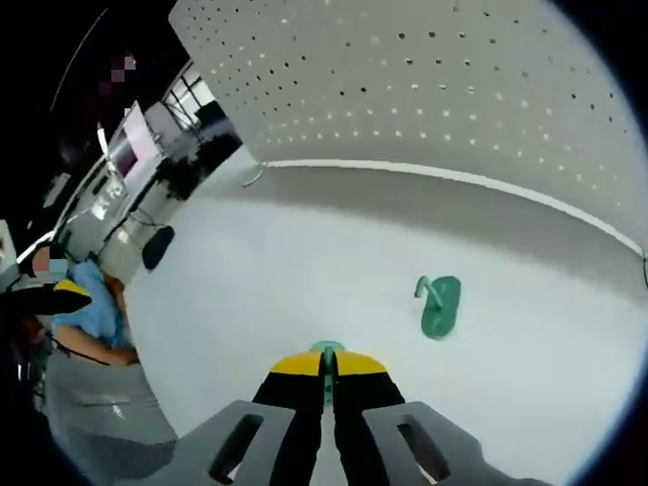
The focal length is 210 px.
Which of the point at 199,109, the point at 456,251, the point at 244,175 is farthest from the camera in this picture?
the point at 199,109

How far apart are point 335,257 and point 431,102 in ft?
0.560

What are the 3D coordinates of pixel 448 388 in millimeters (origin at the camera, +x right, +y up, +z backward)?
(76, -87, -99)

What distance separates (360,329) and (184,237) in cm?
34.4

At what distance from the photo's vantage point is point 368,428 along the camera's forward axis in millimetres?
45

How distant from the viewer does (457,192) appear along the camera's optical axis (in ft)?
0.606

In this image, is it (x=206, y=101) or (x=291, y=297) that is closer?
(x=291, y=297)

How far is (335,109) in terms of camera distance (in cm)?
20.1

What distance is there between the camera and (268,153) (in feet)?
1.056

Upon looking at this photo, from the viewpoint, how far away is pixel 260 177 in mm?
340

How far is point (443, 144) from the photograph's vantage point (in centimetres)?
17.1

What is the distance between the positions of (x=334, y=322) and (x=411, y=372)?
0.067m

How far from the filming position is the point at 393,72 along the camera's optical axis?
134 millimetres

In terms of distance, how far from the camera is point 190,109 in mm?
3671

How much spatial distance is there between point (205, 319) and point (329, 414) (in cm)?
16.2

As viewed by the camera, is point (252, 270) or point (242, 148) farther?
point (242, 148)

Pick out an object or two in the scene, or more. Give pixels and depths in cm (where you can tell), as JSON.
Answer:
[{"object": "green hook", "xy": [326, 352]}, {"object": "white pegboard", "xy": [425, 91], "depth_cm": 13.6}]

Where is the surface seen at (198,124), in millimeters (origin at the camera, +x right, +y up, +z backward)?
(-1663, 1638, -2039)
